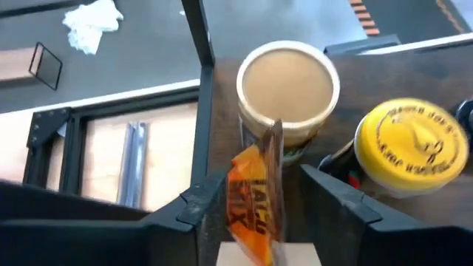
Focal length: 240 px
Question: the yellow-lidded jar, width
Tell me briefly.
Answer: Measured across, the yellow-lidded jar comes to 2.0 inches.

